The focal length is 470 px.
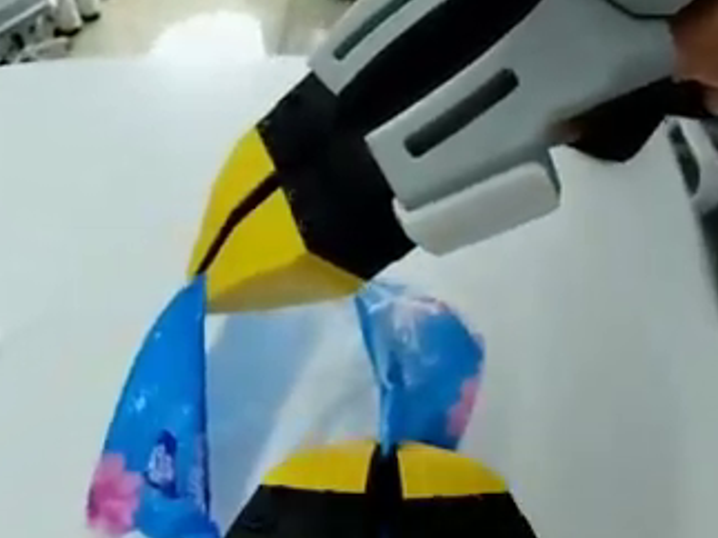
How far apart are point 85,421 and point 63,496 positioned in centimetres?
5.8

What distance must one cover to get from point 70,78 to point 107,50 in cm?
226.0

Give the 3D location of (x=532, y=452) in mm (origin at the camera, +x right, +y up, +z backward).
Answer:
(102, -114, -256)

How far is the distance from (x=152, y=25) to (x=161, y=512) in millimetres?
3075

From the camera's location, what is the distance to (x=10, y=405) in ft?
0.912

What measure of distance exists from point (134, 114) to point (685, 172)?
2.982 feet

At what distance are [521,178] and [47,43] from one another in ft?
10.928

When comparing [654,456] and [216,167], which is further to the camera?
[216,167]

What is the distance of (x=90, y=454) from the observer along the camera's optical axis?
0.261 metres

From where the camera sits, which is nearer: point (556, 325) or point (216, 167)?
point (556, 325)

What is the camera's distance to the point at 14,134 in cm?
49.6

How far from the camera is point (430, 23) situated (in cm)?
10.4

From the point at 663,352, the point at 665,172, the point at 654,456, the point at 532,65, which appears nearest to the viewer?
the point at 532,65

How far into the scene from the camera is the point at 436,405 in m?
0.116

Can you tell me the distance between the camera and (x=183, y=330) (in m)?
0.117

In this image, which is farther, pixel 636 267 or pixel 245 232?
pixel 636 267

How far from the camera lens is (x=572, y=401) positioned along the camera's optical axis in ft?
0.895

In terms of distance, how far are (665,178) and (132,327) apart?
0.497 metres

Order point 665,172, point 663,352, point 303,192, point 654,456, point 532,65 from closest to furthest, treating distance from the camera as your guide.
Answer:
point 532,65, point 303,192, point 654,456, point 663,352, point 665,172

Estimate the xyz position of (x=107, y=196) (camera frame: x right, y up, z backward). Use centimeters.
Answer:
(-24.6, 6.4, -40.7)

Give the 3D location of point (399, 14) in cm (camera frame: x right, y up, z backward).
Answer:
(1.0, 6.4, -10.6)

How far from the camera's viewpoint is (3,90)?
0.591m

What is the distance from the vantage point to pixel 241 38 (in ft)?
7.237
